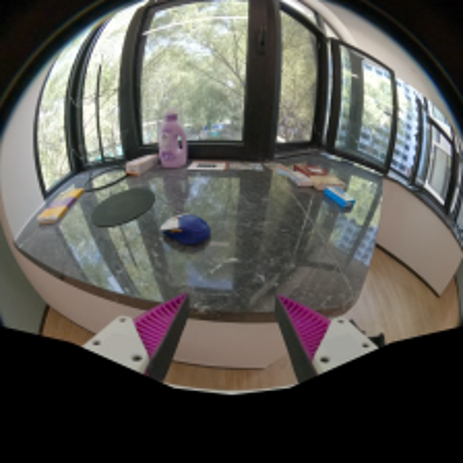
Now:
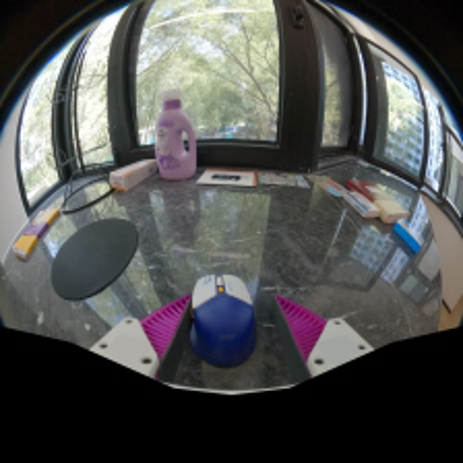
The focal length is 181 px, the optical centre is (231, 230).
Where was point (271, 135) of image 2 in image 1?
[239, 134]
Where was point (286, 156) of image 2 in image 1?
[248, 150]
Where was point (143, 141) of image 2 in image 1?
[146, 141]
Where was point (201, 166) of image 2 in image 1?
[190, 158]
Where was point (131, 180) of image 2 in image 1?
[142, 168]
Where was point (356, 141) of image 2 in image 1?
[319, 136]
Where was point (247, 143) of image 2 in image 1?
[221, 142]
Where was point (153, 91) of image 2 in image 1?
[155, 104]
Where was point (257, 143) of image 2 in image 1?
[228, 142]
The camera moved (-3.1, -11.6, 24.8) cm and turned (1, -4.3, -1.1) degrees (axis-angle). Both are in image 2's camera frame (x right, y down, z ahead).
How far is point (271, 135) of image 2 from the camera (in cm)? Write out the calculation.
In image 1: (239, 134)
Lens distortion: too large to triangulate
Estimated depth ≈ 54.7 cm
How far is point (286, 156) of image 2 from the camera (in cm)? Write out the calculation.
In image 1: (248, 150)
Lens distortion: too large to triangulate
Estimated depth ≈ 53.0 cm
